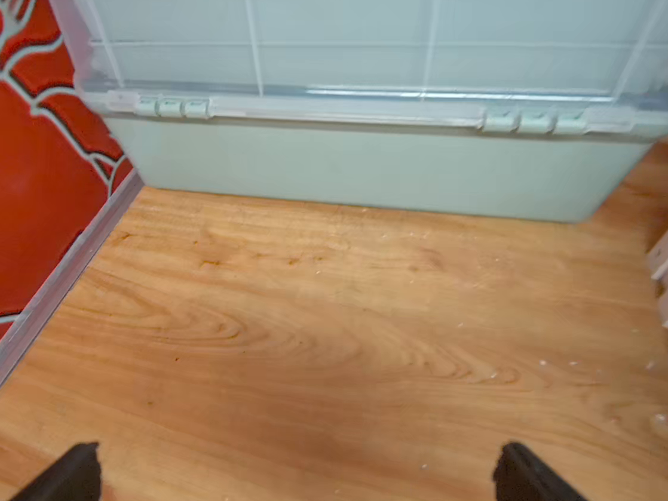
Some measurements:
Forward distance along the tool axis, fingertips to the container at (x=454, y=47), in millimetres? Close to 201 mm.
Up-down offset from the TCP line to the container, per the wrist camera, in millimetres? 72 mm up relative to the gripper axis.
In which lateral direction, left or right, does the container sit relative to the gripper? Going by the photo, right.
